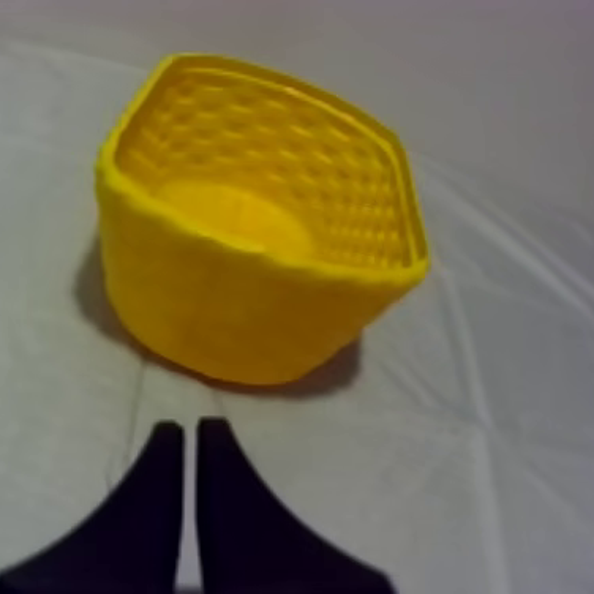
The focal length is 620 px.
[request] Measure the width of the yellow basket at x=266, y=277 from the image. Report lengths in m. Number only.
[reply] 0.159
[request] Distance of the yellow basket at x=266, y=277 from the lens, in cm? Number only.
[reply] 27.5
